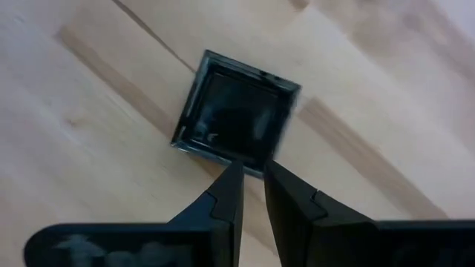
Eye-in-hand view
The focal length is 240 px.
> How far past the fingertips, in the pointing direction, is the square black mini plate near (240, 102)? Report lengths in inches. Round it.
2 in.
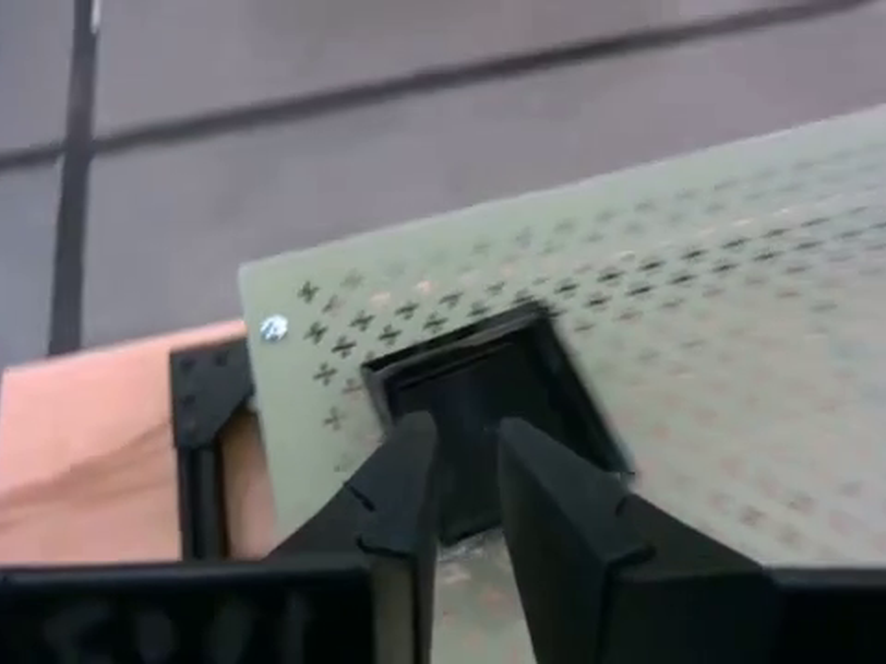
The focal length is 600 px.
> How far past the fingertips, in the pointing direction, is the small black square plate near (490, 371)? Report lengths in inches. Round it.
3 in.
